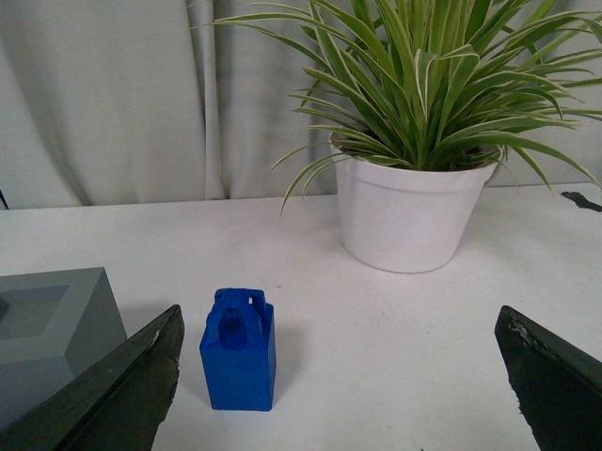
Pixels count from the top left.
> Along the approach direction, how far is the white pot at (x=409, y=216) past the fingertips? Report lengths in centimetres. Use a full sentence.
The approach depth from the fingertips to the white pot at (x=409, y=216) is about 25.7 cm.
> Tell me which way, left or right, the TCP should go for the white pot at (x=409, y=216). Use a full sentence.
From the hand's current position, the white pot at (x=409, y=216) is to the right.
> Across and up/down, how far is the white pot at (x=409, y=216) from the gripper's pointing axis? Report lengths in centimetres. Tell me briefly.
The gripper should go 10.0 cm right and 10.7 cm down.
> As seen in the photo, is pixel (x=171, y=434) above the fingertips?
No.
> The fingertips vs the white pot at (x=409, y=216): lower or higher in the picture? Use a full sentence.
In the picture, the fingertips appear lower than the white pot at (x=409, y=216).
